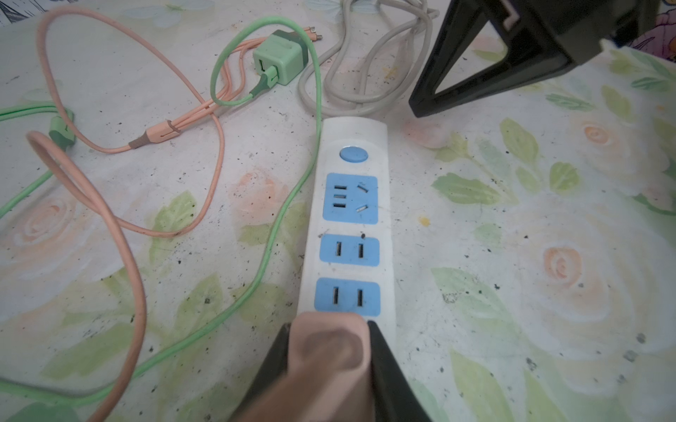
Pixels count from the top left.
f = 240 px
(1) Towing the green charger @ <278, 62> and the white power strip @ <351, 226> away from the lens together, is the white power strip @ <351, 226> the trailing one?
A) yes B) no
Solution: A)
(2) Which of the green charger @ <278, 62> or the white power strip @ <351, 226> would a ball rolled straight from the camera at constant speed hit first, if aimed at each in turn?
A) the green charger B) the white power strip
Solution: B)
